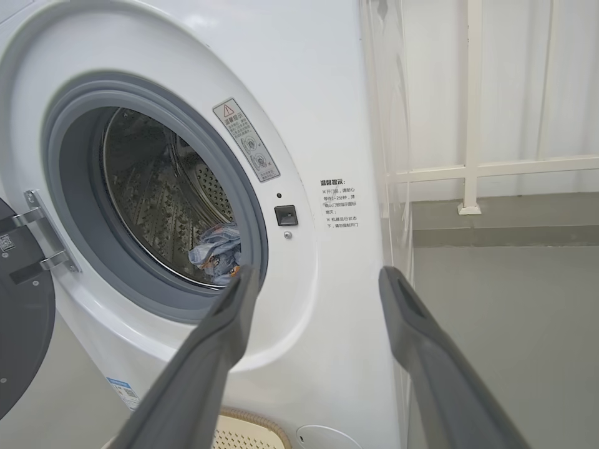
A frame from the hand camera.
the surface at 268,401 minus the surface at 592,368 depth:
-93 millimetres.
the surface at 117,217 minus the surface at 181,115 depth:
200 millimetres.
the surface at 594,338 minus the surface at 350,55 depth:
375 millimetres.
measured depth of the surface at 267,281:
363 millimetres.
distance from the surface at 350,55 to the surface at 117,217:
443 millimetres.
